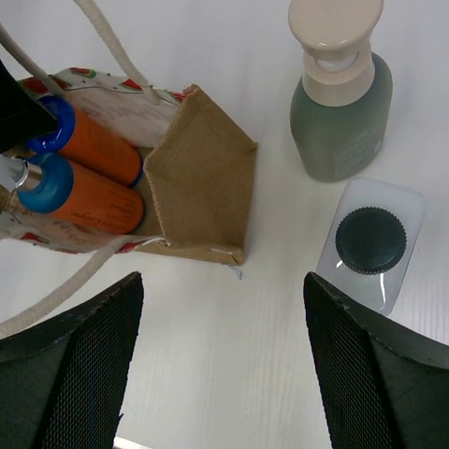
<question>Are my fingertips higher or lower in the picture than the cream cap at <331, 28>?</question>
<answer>Lower.</answer>
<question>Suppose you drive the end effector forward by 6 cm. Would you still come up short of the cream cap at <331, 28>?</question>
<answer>Yes.</answer>
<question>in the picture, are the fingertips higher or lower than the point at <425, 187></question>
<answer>Lower.</answer>
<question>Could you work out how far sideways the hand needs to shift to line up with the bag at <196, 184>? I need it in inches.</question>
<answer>Left: 1.0 in.</answer>
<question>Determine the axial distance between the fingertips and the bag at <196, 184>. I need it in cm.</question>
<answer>~15.5 cm.</answer>
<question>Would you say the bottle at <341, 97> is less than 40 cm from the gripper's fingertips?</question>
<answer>Yes.</answer>
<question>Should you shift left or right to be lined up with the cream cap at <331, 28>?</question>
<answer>Right.</answer>
